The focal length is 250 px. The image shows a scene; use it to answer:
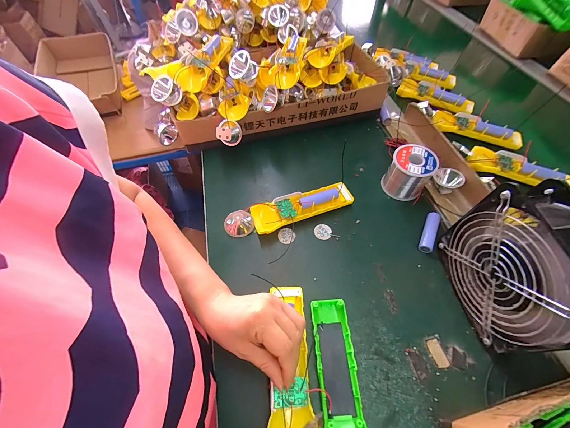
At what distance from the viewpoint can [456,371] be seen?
11.31 inches

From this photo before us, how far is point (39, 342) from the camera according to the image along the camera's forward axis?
12.4cm

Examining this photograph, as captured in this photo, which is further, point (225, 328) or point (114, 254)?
point (225, 328)

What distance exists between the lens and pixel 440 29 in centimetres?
87.7

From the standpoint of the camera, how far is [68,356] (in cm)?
13.0

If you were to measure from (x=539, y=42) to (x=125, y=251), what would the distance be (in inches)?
39.60

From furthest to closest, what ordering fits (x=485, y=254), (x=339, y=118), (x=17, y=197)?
1. (x=339, y=118)
2. (x=485, y=254)
3. (x=17, y=197)

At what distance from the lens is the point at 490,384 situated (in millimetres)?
280

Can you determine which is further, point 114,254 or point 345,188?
point 345,188

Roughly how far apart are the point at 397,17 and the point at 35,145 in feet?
4.776

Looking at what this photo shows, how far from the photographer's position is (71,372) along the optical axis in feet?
0.422

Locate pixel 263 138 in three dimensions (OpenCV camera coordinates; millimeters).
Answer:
(-43, -151, 498)

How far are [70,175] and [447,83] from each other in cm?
74.5

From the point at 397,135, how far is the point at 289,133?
212mm

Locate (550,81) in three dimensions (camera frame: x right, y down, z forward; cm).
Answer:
(67.2, -33.6, 63.2)

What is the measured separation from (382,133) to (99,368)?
1.809ft

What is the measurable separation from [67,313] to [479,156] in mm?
584

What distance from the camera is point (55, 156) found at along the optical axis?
0.549 ft

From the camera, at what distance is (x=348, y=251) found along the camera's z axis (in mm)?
373

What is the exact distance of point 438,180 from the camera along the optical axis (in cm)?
41.5

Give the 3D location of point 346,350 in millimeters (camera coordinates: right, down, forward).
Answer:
(72, 159, 289)

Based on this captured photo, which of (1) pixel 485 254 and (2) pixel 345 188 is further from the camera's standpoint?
(2) pixel 345 188

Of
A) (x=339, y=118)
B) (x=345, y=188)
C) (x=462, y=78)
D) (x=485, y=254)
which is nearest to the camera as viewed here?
(x=485, y=254)
